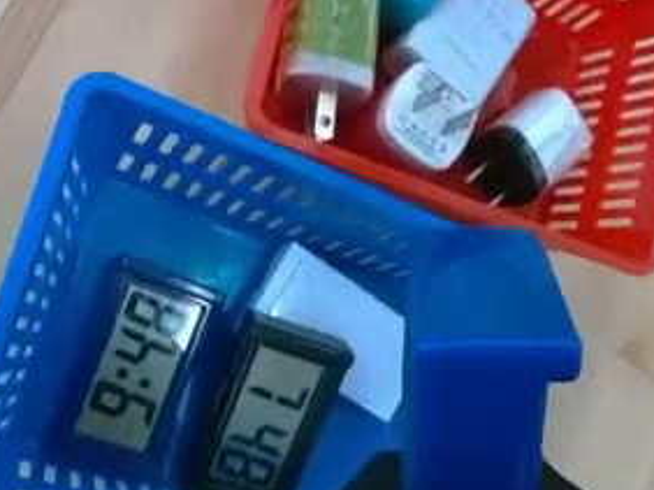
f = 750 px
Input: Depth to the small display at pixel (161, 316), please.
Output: ~230 millimeters.
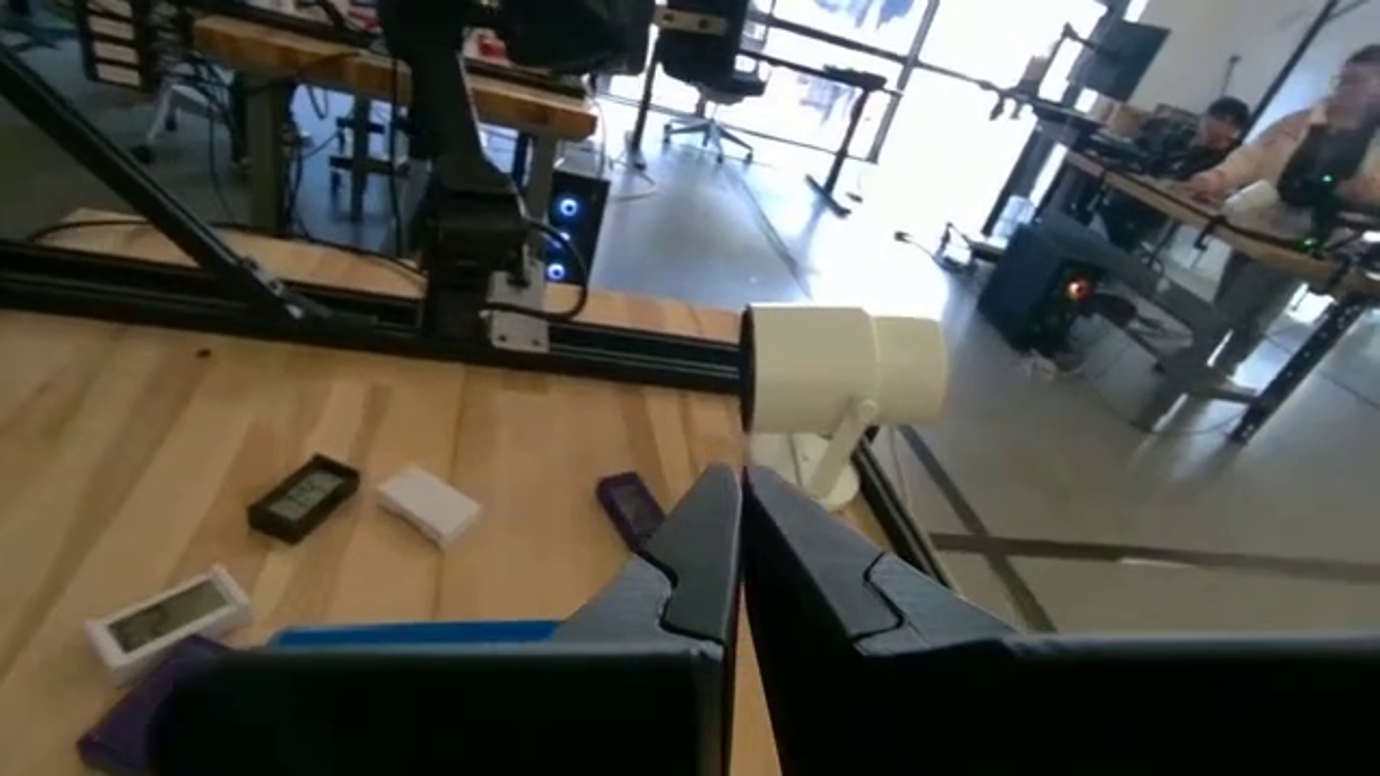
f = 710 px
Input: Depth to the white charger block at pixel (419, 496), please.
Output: ~475 millimeters.
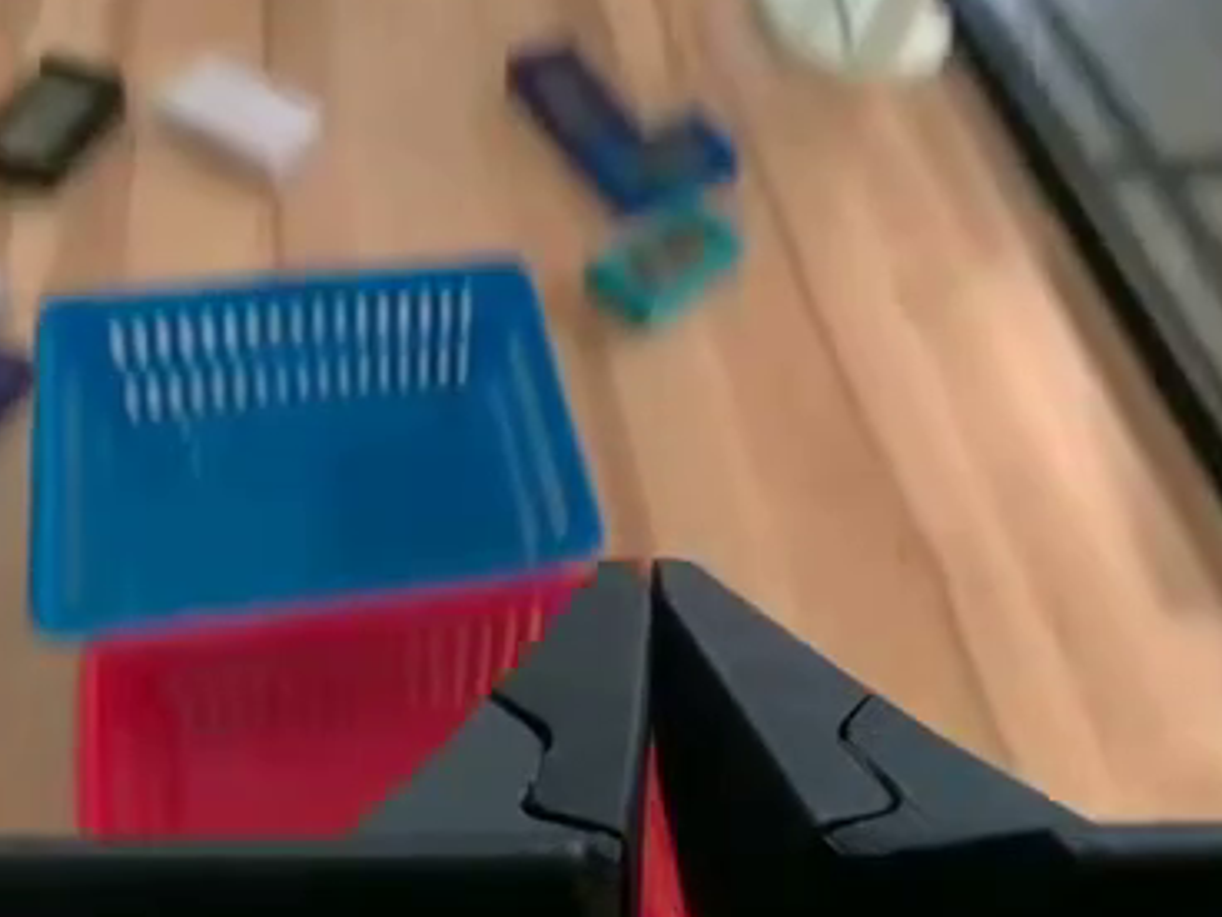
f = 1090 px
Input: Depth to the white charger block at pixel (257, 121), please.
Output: ~450 millimeters.
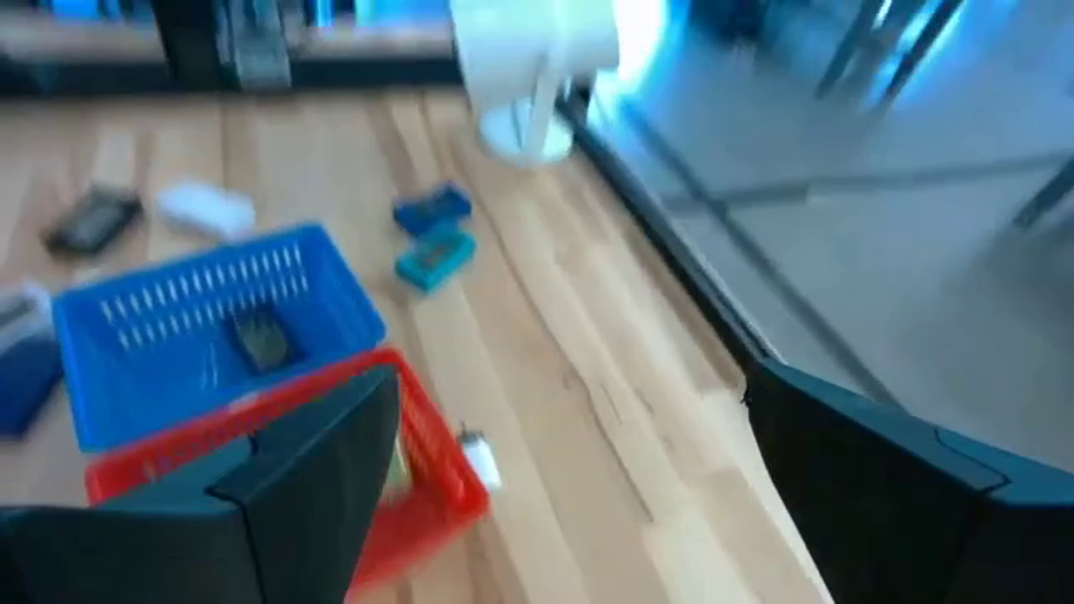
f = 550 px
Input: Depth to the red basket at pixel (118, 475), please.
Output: ~257 millimeters.
